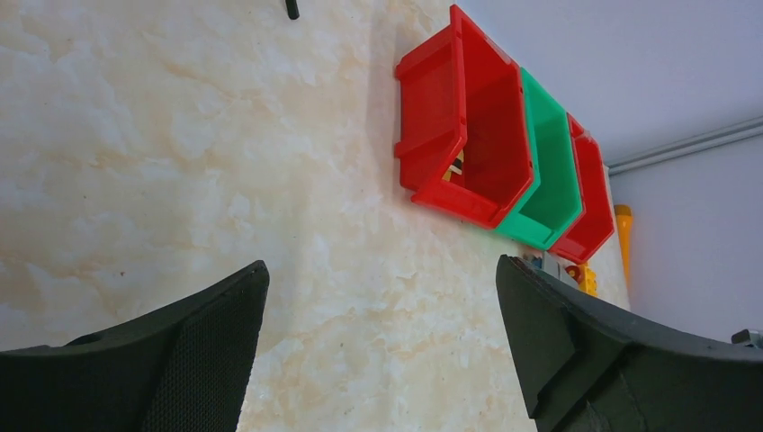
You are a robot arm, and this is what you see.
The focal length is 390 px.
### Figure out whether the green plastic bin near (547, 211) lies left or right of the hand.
Right.

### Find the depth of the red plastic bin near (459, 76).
About 327 mm.

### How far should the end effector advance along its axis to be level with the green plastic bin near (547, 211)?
About 236 mm.

